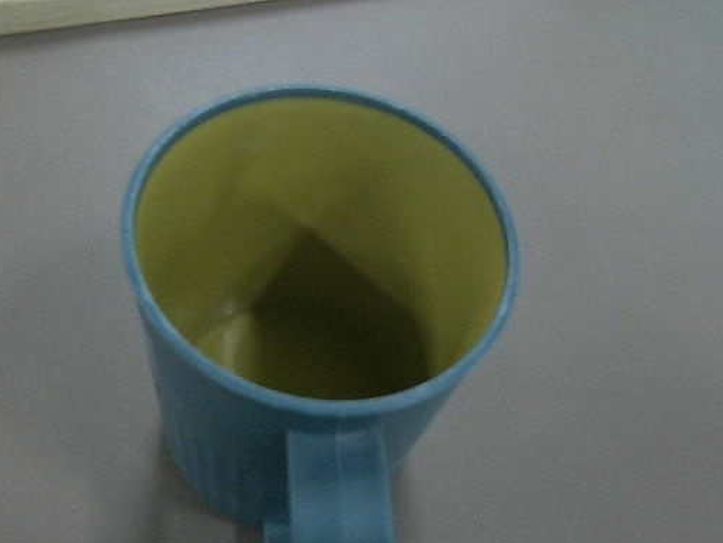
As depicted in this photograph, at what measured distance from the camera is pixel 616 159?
31.4cm

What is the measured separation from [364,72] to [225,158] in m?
0.174

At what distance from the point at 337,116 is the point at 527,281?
0.423 ft

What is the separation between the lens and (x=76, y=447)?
195 mm

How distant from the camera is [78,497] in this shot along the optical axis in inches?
7.37

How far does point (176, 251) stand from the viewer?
0.170 metres

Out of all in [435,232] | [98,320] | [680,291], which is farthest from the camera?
[680,291]

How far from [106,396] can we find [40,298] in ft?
0.144

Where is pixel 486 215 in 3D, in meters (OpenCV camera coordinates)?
(0.028, -0.013, 0.152)

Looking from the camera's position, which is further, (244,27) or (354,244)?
(244,27)

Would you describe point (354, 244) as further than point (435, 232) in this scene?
Yes

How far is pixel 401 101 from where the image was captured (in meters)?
0.312

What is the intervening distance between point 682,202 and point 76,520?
0.274m

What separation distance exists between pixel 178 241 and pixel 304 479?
0.251 feet

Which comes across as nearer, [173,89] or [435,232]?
[435,232]

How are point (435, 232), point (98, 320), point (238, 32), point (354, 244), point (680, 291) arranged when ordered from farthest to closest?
point (238, 32)
point (680, 291)
point (98, 320)
point (354, 244)
point (435, 232)

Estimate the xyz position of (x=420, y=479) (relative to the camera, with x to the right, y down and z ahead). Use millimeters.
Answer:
(18, 65, 210)

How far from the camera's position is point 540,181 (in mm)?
297

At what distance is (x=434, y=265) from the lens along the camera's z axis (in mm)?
177

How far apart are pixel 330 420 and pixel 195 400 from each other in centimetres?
2.9

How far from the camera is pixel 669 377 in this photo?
0.249 m

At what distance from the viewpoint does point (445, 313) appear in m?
0.177

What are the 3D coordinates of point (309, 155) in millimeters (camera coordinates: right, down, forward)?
(-13, -30, 173)
